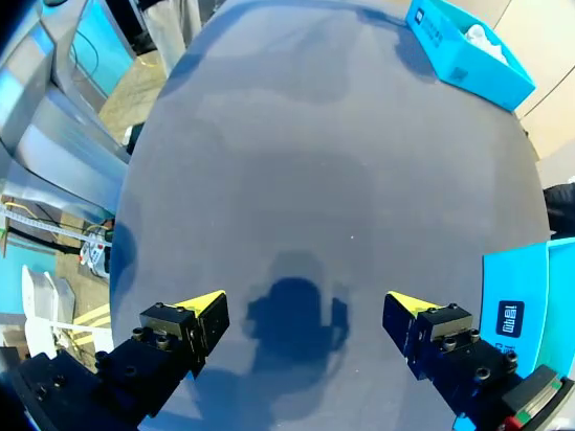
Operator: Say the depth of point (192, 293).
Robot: 277 millimeters
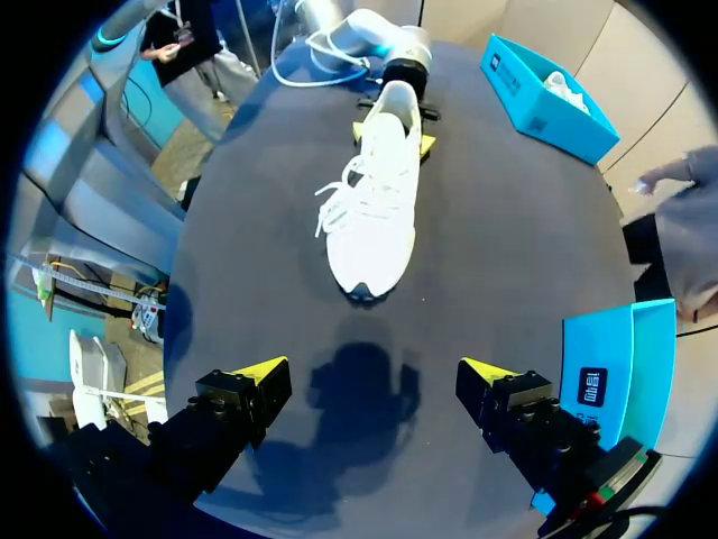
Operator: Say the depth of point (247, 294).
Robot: 285 millimeters
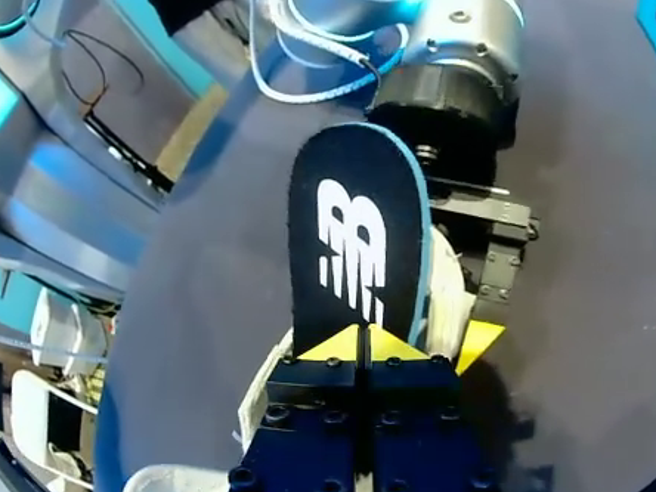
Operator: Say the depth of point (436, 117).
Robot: 121 millimeters
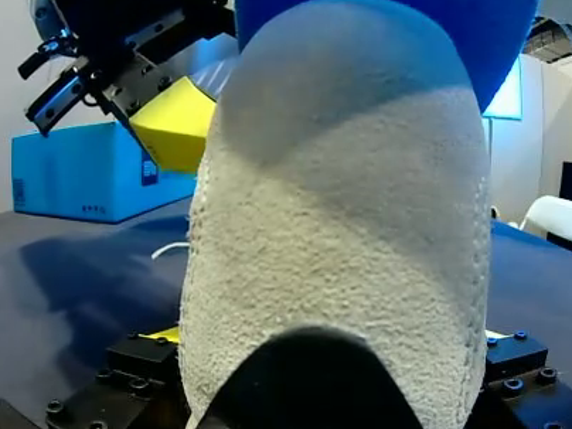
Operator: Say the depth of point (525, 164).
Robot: 1796 millimeters
